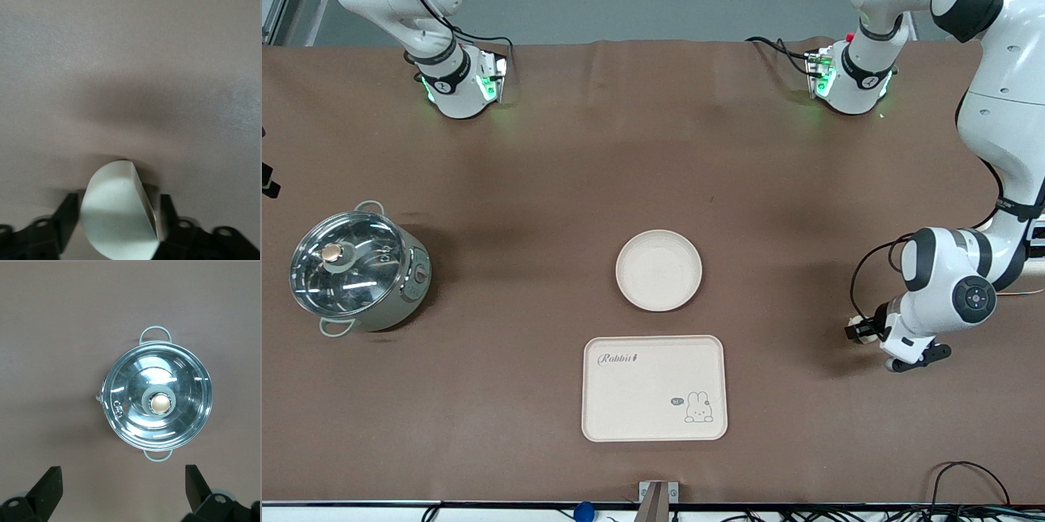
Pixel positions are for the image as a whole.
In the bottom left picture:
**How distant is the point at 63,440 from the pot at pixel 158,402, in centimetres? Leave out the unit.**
34.7

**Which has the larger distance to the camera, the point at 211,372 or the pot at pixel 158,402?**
point at 211,372

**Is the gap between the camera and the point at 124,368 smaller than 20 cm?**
no

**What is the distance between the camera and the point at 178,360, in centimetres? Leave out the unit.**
48.5

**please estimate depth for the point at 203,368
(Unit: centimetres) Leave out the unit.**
44.9

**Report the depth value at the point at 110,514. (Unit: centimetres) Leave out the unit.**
64.5

